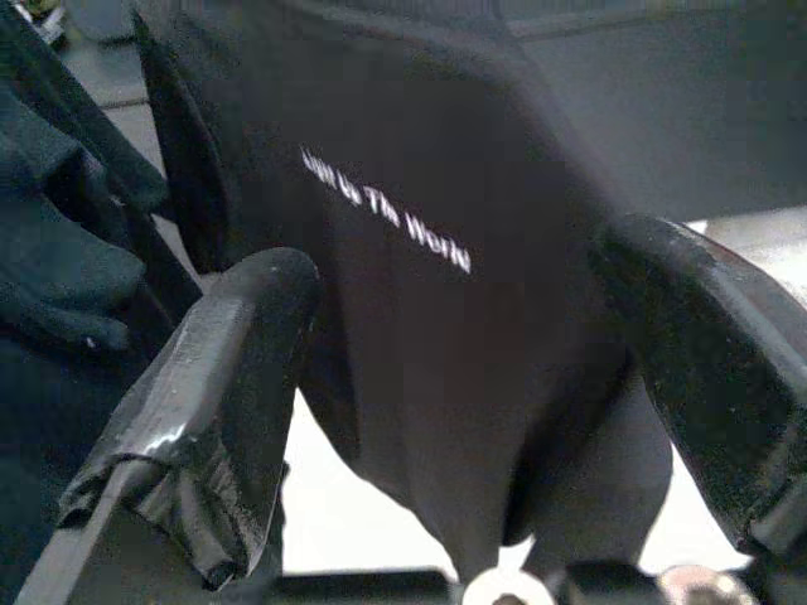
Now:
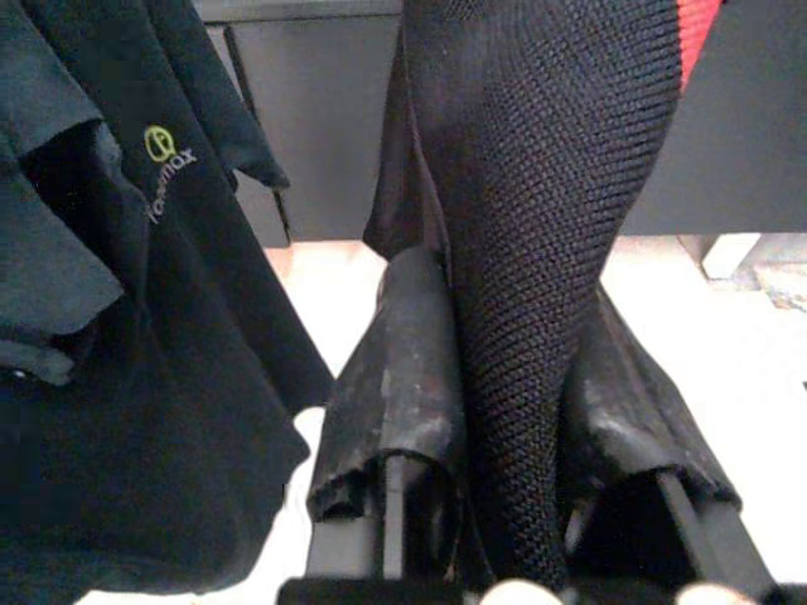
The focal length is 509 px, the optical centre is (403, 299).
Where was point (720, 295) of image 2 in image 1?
hidden
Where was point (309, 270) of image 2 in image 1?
hidden
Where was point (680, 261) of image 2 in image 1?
hidden
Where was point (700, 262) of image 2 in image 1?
hidden
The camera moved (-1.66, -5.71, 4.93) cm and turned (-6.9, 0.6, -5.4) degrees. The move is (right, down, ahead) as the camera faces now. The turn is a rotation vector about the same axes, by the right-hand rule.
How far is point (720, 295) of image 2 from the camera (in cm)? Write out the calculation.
Match in image 1: hidden, so can't triangulate
Depth by eye ≈ 96.3 cm
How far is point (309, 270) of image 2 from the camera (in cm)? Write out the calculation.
Match in image 1: hidden, so can't triangulate
Depth by eye ≈ 103.5 cm
